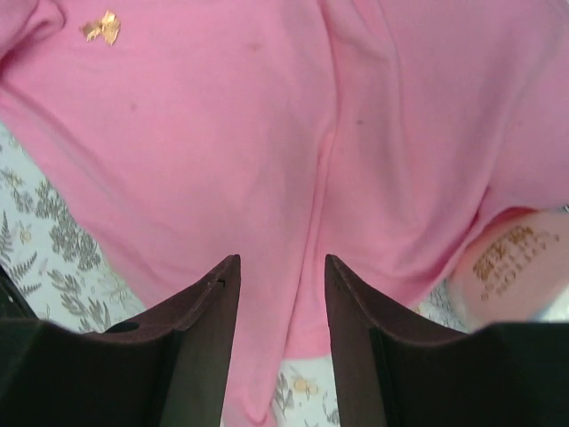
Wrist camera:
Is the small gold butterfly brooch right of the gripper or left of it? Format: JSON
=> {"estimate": "left"}
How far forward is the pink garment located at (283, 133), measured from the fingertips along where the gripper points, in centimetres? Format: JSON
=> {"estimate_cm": 12.5}
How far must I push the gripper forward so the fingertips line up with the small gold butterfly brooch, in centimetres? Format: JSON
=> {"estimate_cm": 18.9}
